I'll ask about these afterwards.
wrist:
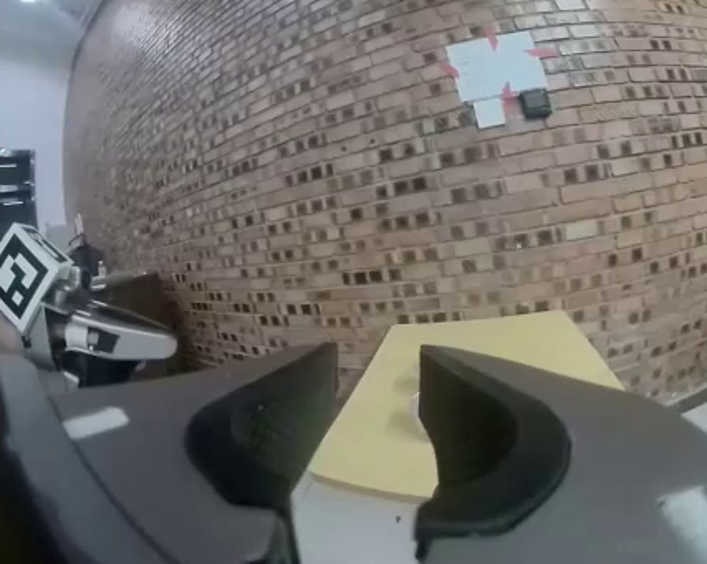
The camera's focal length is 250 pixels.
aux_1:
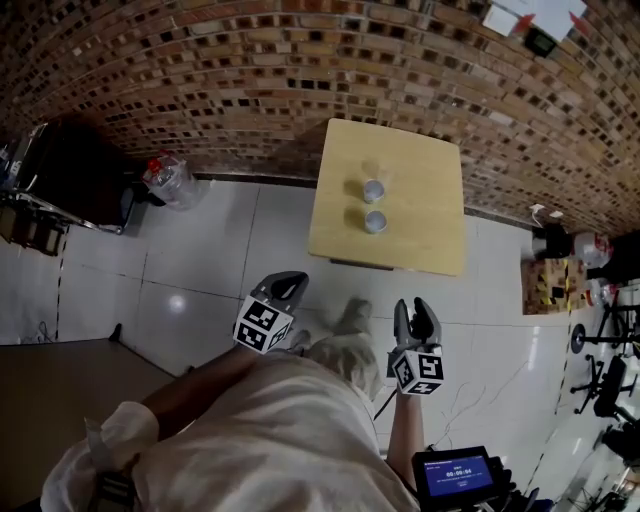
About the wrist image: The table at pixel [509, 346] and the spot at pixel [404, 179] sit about 609 mm from each other.
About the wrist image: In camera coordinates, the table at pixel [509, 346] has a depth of 636 mm.
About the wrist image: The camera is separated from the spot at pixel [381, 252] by 884 mm.
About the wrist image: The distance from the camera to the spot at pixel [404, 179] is 767 mm.
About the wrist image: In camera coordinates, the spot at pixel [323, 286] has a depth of 1027 mm.
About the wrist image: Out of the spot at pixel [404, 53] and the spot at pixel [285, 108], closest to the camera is the spot at pixel [404, 53].
